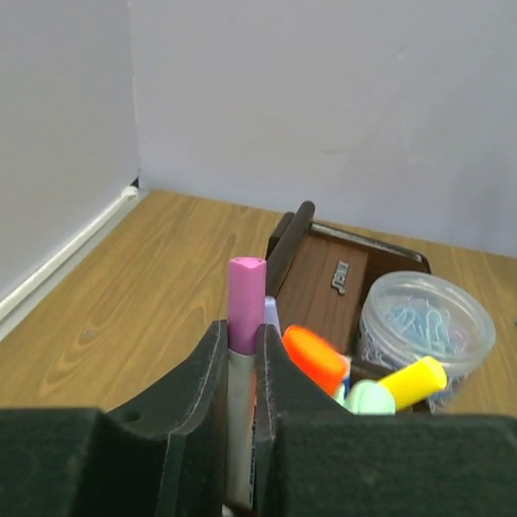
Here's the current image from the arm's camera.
### Give the straight-line distance between the orange highlighter near (319, 359) and the tool tip. In m, please.
0.026 m

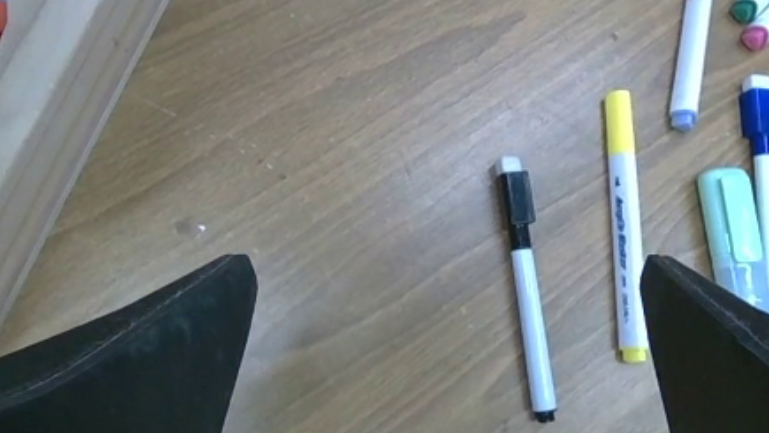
### Give the straight-line distance between the yellow marker near (617, 105) and the tool tip. In m, please.
0.194 m

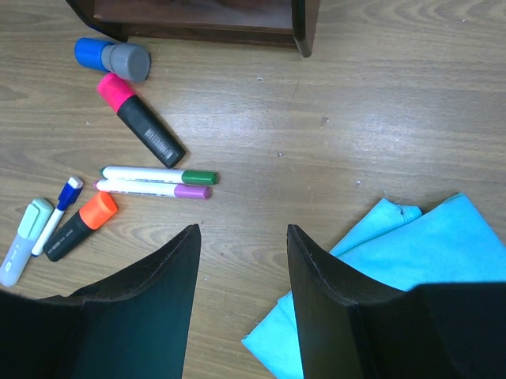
### Give the straight-line distance between the orange highlighter near (99, 209) and the tool tip. In m, please.
0.219 m

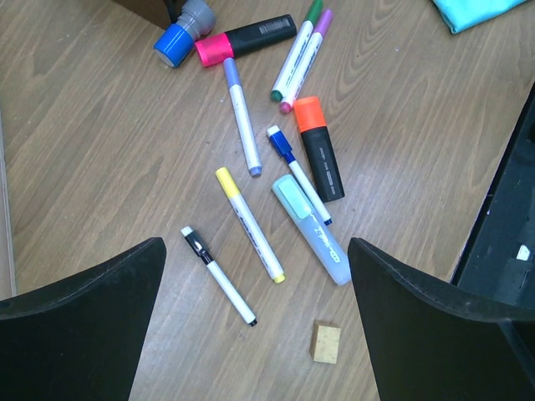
### Give the straight-line distance between the pink cap near (214, 49) and the tool tip. In m, please.
0.250 m

